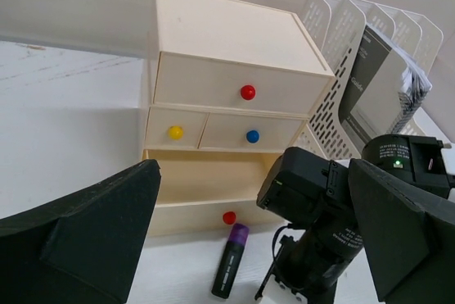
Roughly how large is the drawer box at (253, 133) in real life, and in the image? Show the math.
Physical size ≈ 14.5 cm
Edges: (203, 131), (296, 135)
Size in the image = sqrt((296 - 203)^2 + (135 - 131)^2) = 93 px
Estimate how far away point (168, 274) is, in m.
0.41
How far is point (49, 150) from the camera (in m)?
0.47
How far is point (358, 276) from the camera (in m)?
0.51
